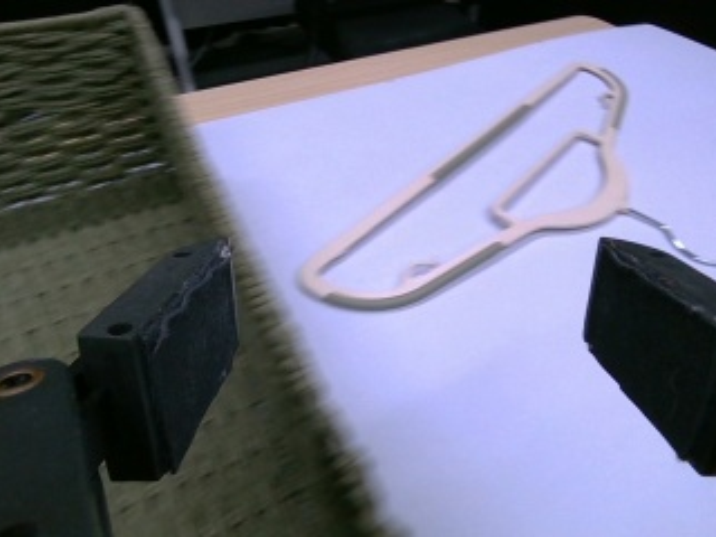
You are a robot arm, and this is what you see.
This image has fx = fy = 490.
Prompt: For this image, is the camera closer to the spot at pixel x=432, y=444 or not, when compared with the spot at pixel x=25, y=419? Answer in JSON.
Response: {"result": false}

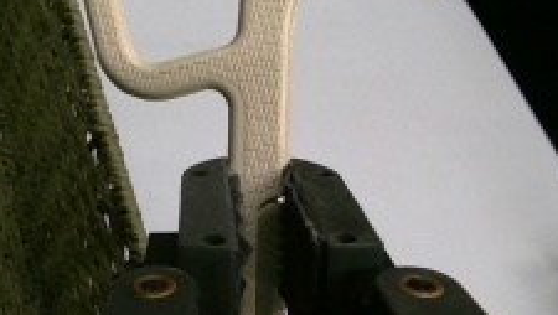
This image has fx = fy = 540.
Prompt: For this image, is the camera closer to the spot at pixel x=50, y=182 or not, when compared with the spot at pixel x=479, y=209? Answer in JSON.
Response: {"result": true}

